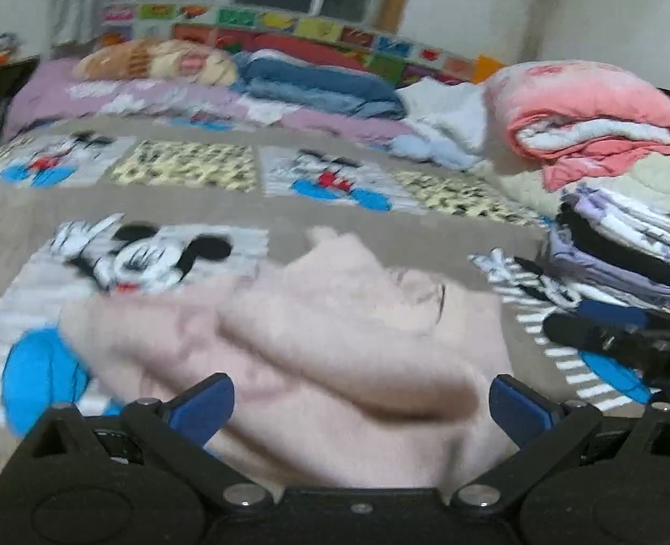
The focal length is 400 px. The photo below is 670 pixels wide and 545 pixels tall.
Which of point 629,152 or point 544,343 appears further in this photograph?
point 629,152

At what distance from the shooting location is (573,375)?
0.38m

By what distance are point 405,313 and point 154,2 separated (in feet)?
5.66

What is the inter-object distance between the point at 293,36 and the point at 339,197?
3.829 feet

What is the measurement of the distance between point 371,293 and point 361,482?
0.523 ft

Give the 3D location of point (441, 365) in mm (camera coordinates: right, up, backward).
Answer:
(54, -47, -193)

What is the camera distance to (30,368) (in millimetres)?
244

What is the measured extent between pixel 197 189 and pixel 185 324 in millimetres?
451

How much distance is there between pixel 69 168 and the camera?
62.9 centimetres

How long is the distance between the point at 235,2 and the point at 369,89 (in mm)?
786

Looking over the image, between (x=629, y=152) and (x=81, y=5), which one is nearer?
(x=629, y=152)

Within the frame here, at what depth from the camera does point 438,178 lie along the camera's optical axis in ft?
3.35

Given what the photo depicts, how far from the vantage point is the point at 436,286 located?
350 millimetres

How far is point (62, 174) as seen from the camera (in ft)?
1.96

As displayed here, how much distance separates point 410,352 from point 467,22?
1.98m

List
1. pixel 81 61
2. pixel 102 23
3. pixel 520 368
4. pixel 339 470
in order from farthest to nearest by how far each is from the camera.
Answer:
pixel 102 23 → pixel 81 61 → pixel 520 368 → pixel 339 470

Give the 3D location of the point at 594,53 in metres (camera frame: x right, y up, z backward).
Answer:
(1.135, 1.001, -1.293)

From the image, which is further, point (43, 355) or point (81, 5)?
point (81, 5)

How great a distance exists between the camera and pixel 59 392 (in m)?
0.24

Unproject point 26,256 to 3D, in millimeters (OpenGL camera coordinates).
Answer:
(-372, 23, -370)

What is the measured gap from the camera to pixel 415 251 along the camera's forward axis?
579mm

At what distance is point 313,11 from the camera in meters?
1.46

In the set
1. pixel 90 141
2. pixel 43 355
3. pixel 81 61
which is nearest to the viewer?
pixel 43 355
